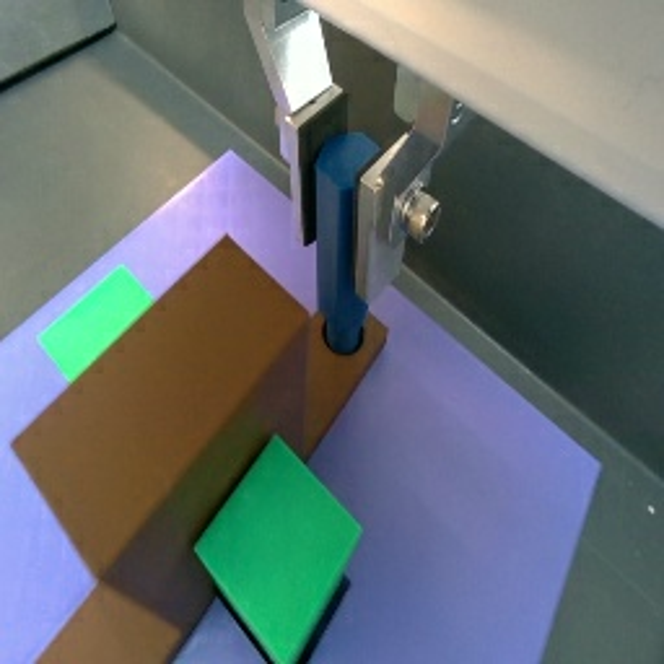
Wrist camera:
What is the depth value of the point at (400, 377)? Use m. -> About 0.186 m.
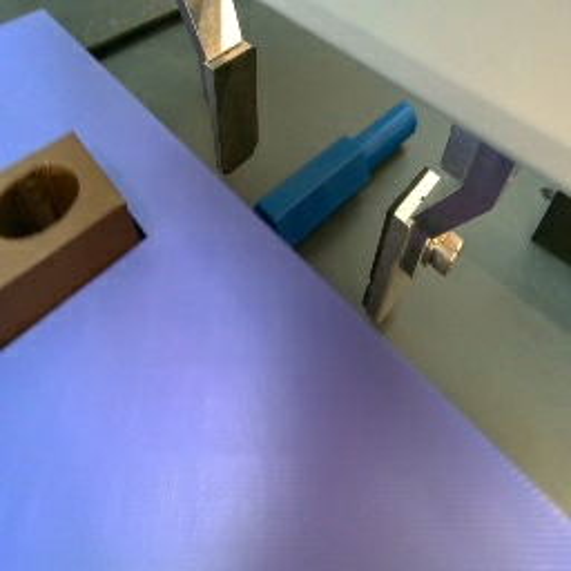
What is the depth value of the point at (85, 230)? Use m. -> About 0.075 m.
